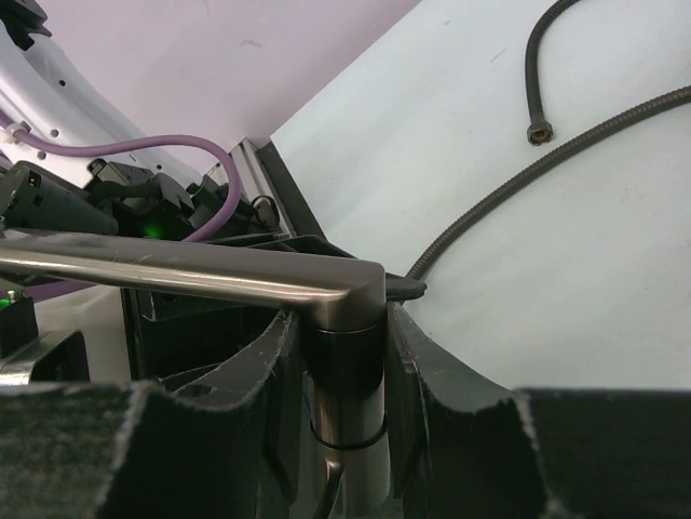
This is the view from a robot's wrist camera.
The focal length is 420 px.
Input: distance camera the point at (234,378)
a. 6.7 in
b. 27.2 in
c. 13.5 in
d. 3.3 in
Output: d
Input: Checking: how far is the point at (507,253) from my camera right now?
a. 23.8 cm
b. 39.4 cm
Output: b
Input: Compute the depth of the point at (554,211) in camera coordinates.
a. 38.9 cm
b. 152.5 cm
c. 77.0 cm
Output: a
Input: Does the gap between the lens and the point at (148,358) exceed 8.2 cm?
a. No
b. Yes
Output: b
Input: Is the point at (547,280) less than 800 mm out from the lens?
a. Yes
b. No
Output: a
